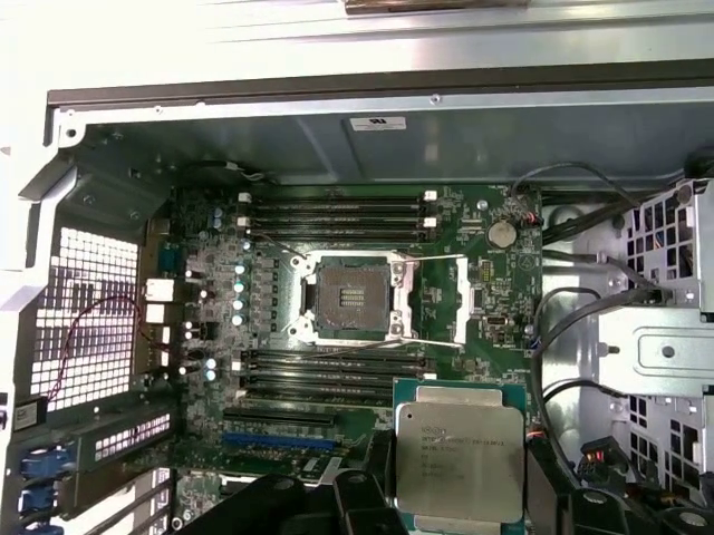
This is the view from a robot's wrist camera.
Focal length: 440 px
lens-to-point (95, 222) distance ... 28.3 centimetres
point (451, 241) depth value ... 33.0 centimetres
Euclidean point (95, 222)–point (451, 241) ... 24.4 centimetres
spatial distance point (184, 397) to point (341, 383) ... 13.1 centimetres
